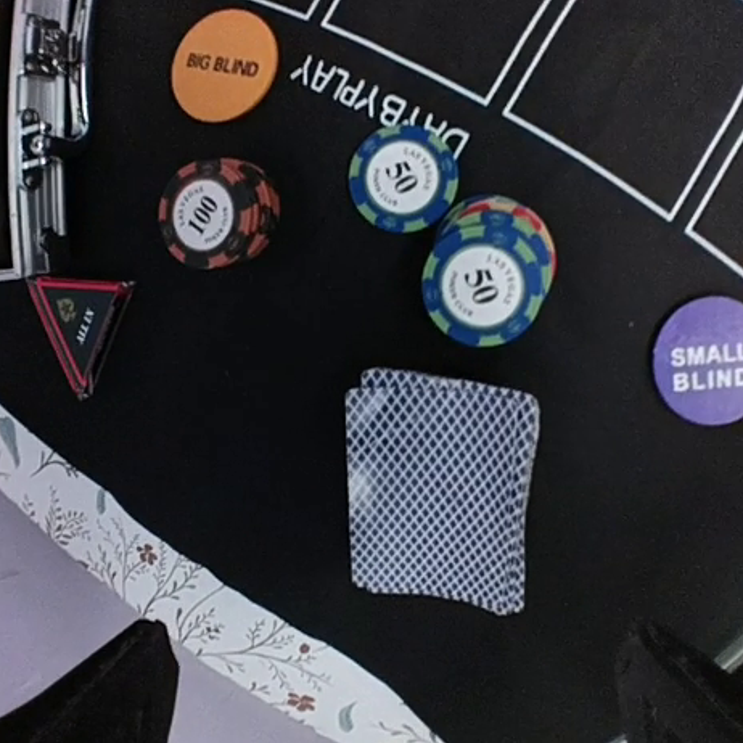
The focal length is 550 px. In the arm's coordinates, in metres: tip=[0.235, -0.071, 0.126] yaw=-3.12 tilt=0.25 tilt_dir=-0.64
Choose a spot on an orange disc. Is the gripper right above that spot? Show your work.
Orange disc: pixel (227, 57)
Going straight down, the gripper lands at: (452, 441)
Error right in the picture ≈ -0.092 m
Error up in the picture ≈ 0.145 m
Picture right, in the arm's axes = (cos(yaw), sin(yaw)) = (cos(-3.12), sin(-3.12)) = (-1.000, -0.022)
Picture up, in the arm's axes = (-sin(yaw), cos(yaw)) = (0.022, -1.000)
Move = error right × picture right + error up × picture up = -0.092 × (-1.000, -0.022) + 0.145 × (0.022, -1.000) = (0.095, -0.143) m
Goal = tip + move = (0.235, -0.071) + (0.095, -0.143) = (0.330, -0.214) m
Length of the move = √(0.095² + (-0.143)²) = 0.172 m
Lined up (within 0.02 m)? 0.172 ≥ 0.02, so no
